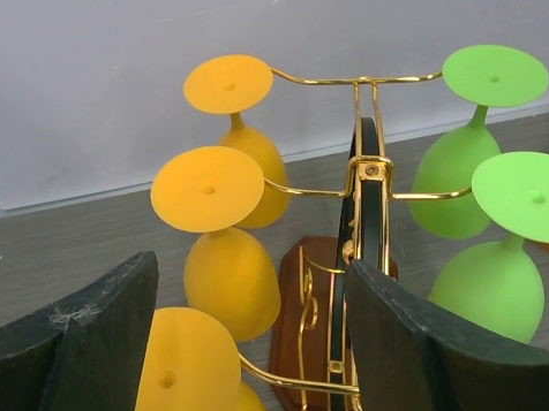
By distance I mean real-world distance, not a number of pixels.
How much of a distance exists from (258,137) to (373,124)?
150 mm

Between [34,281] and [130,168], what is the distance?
20.0 cm

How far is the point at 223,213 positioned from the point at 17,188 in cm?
48.9

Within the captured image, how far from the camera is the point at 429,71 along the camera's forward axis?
61.7 cm

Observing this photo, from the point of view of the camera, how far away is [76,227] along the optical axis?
2.032 ft

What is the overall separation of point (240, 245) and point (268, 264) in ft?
0.12

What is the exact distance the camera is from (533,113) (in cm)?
69.3

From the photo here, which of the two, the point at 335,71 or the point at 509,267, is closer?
the point at 509,267

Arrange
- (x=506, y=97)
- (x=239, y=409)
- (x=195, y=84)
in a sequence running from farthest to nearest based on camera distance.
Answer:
1. (x=195, y=84)
2. (x=506, y=97)
3. (x=239, y=409)

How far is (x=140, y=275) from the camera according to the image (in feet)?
0.41

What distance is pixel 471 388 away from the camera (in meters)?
0.06

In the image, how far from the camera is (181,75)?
545mm

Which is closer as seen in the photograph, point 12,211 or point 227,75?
point 227,75

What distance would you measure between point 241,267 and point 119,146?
35.2cm

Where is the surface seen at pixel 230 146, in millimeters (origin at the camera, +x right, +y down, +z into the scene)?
(-42, -55, 424)

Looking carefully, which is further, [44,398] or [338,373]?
[338,373]

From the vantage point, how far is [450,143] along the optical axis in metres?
0.41

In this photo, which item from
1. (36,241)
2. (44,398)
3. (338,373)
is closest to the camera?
(44,398)

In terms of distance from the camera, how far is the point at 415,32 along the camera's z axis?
0.57 metres

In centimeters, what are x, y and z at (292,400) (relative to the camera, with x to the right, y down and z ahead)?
(1.8, 20.0, 45.9)

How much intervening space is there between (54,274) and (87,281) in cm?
4.9

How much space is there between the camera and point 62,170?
0.62 m

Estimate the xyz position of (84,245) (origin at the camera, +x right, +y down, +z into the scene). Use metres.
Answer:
(-0.257, 0.055, 0.600)
